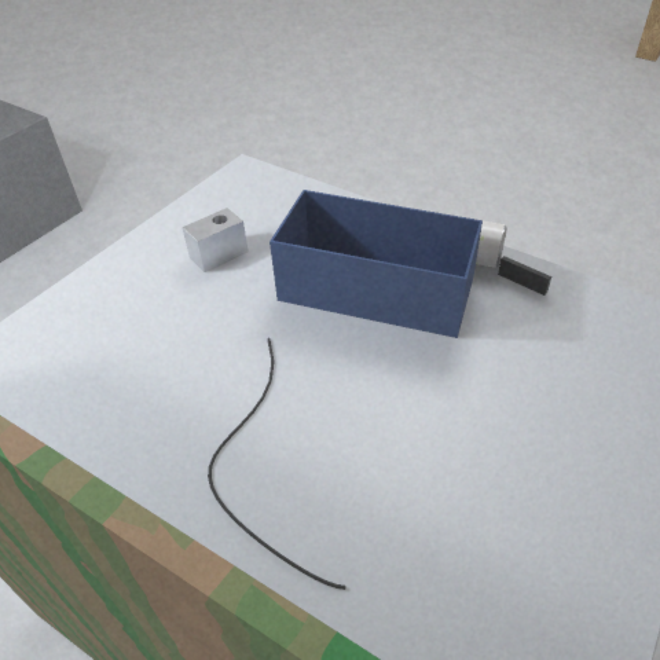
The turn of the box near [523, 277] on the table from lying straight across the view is 40 degrees.
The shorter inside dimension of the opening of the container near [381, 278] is 12.3 cm.
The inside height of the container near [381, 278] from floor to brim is 10.4 cm.
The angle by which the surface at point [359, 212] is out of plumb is 0 degrees.
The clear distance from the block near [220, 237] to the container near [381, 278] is 8.6 cm.
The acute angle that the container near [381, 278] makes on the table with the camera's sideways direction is 19 degrees.
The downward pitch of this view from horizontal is 46 degrees.
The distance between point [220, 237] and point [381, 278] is 27.2 cm.
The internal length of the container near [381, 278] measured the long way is 25.9 cm.
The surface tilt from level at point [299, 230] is 90 degrees.
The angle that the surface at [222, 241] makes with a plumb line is 0 degrees.
